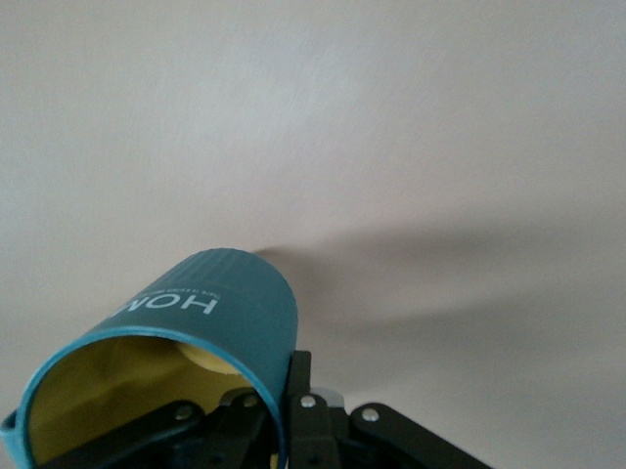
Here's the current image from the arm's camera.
Let me check the distance from the cup at <220, 304> to the spot at <344, 198>.
Answer: 0.136 m
Is it the case that the cup at <220, 304> is closer to the camera than the spot at <545, 200>?
Answer: yes
How far from the camera would you say the spot at <93, 231> is?
Answer: 0.269 m
Camera distance of the spot at <344, 198>?
Answer: 0.244 m
Where along the depth axis is the spot at <510, 152>, counting from the camera?
Answer: 0.227 m
The spot at <400, 16> — depth?
Answer: 0.221 m
distance from camera to the spot at <113, 76>?
Answer: 0.248 m
Camera-to-spot at <28, 21> range?
Answer: 0.248 m
